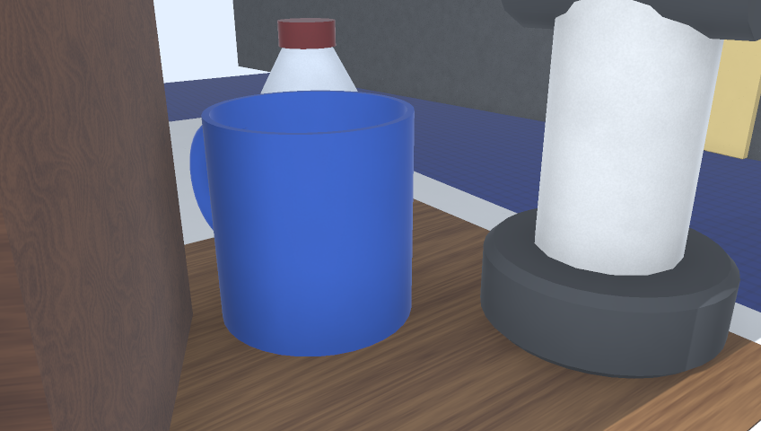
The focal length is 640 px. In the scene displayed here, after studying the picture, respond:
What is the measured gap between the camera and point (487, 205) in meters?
0.425

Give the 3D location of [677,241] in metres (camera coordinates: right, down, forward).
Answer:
(0.116, 0.010, 0.248)

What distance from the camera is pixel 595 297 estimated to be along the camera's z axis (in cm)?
23.4

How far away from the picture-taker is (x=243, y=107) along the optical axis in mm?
289

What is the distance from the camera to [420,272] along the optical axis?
0.329 metres

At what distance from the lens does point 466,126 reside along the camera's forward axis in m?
3.322

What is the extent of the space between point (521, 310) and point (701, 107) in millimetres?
100

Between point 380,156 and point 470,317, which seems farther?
point 470,317

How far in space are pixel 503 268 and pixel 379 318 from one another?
0.055 metres

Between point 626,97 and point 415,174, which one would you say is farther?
point 415,174

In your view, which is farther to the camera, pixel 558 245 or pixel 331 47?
pixel 331 47

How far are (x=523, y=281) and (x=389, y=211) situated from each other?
0.195ft

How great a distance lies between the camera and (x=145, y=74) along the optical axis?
21.7 cm

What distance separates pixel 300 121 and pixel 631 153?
0.153 metres

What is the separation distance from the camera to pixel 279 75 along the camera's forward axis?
327 millimetres

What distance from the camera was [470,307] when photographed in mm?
295

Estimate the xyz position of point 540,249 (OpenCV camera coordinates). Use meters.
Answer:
(0.068, 0.014, 0.271)
